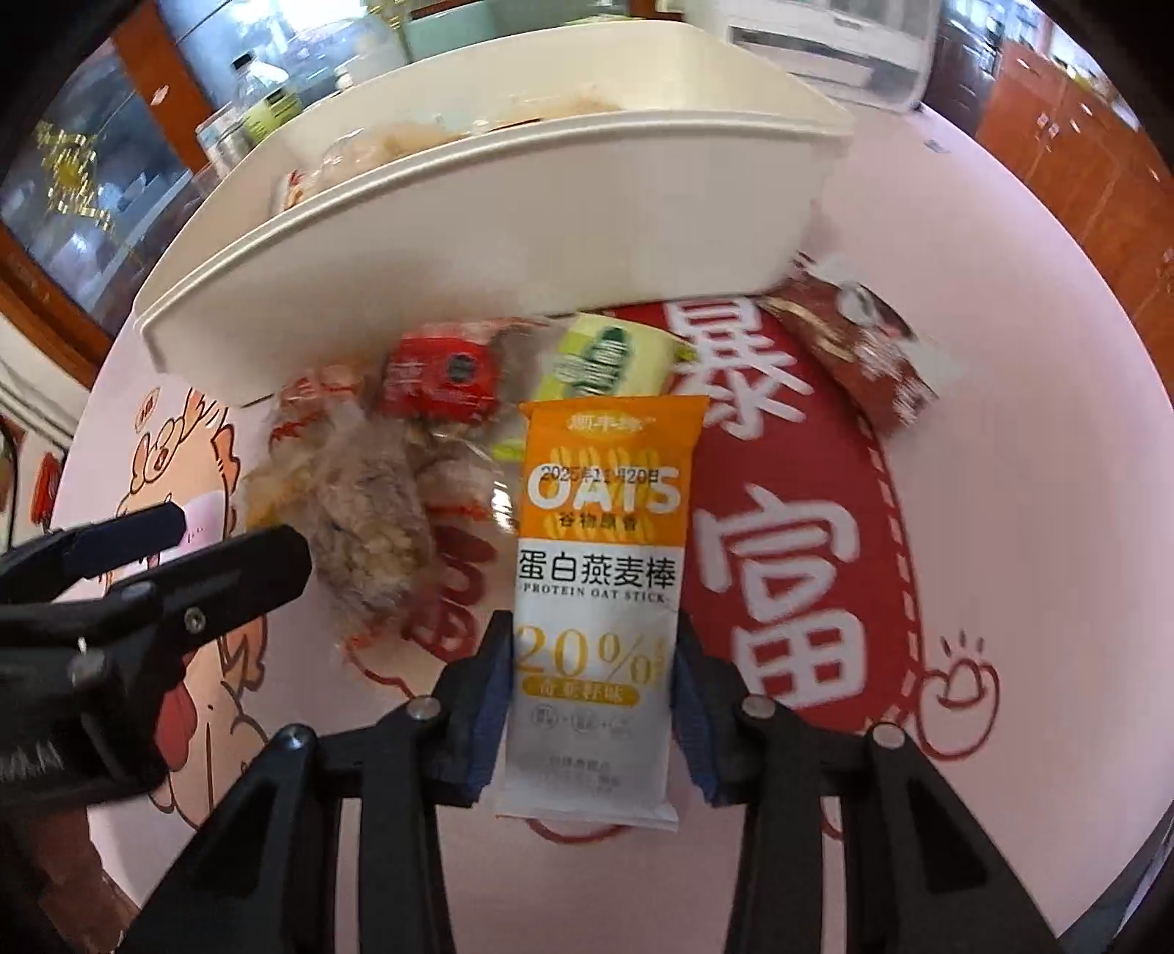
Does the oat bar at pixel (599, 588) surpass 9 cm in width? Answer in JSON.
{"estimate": false}
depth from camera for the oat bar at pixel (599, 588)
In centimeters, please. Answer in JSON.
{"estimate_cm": 10.3}
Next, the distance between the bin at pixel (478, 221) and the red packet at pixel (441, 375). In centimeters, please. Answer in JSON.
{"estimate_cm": 5.1}
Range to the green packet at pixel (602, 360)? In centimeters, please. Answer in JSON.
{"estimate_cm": 14.2}
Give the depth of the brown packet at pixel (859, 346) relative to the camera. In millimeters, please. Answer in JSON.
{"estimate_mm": 133}
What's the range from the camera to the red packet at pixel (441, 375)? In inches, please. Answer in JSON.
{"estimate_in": 5.2}
